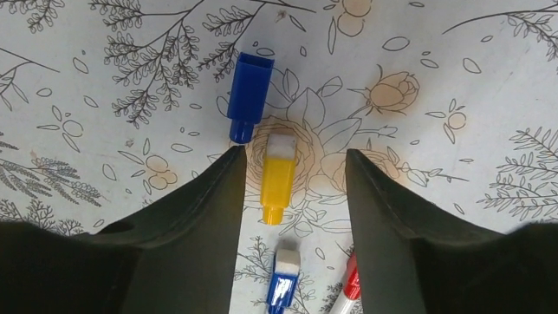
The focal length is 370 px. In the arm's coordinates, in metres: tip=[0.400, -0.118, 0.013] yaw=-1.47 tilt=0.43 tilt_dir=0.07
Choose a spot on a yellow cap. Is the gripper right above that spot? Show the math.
Yellow cap: pixel (272, 212)
Going straight down, the gripper lands at: (298, 156)
Error right in the image ≈ -0.011 m
Error up in the image ≈ -0.026 m
Image right, in the arm's axes = (cos(yaw), sin(yaw)) = (cos(-1.47), sin(-1.47)) = (0.101, -0.995)
Image up, in the arm's axes = (-sin(yaw), cos(yaw)) = (0.995, 0.101)
Move = error right × image right + error up × image up = -0.011 × (0.101, -0.995) + (-0.026) × (0.995, 0.101) = (-0.027, 0.008) m
New position = tip + move = (0.400, -0.118) + (-0.027, 0.008) = (0.373, -0.110) m
Length of the move = √((-0.027)² + 0.008²) = 0.028 m
Lined up (within 0.02 m)? 0.028 ≥ 0.02, so no
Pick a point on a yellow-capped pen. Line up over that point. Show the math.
Yellow-capped pen: pixel (279, 162)
Going straight down, the gripper lands at: (298, 156)
Error right in the image ≈ -0.007 m
Error up in the image ≈ -0.001 m
Image right, in the arm's axes = (cos(yaw), sin(yaw)) = (cos(-1.47), sin(-1.47)) = (0.101, -0.995)
Image up, in the arm's axes = (-sin(yaw), cos(yaw)) = (0.995, 0.101)
Move = error right × image right + error up × image up = -0.007 × (0.101, -0.995) + (-0.001) × (0.995, 0.101) = (-0.002, 0.007) m
New position = tip + move = (0.400, -0.118) + (-0.002, 0.007) = (0.398, -0.111) m
Length of the move = √((-0.002)² + 0.007²) = 0.007 m
Lined up to begin with (within 0.02 m)? 0.007 < 0.02, so yes
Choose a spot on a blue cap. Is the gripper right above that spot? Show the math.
Blue cap: pixel (251, 79)
Going straight down, the gripper lands at: (298, 156)
Error right in the image ≈ -0.017 m
Error up in the image ≈ 0.034 m
Image right, in the arm's axes = (cos(yaw), sin(yaw)) = (cos(-1.47), sin(-1.47)) = (0.101, -0.995)
Image up, in the arm's axes = (-sin(yaw), cos(yaw)) = (0.995, 0.101)
Move = error right × image right + error up × image up = -0.017 × (0.101, -0.995) + 0.034 × (0.995, 0.101) = (0.032, 0.020) m
New position = tip + move = (0.400, -0.118) + (0.032, 0.020) = (0.432, -0.098) m
Length of the move = √(0.032² + 0.020²) = 0.038 m
Lined up (within 0.02 m)? 0.038 ≥ 0.02, so no
